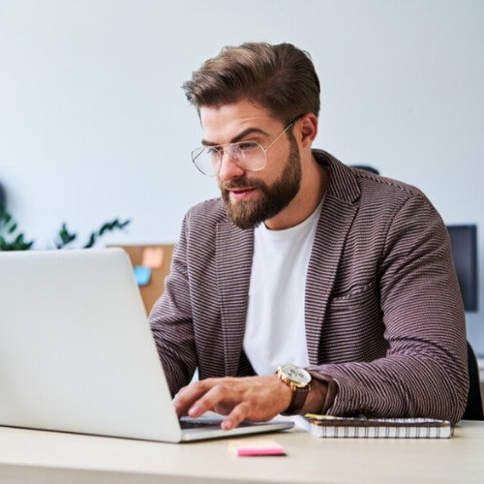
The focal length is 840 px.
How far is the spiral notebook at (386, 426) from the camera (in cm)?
102.5
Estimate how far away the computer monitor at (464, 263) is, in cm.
323.8
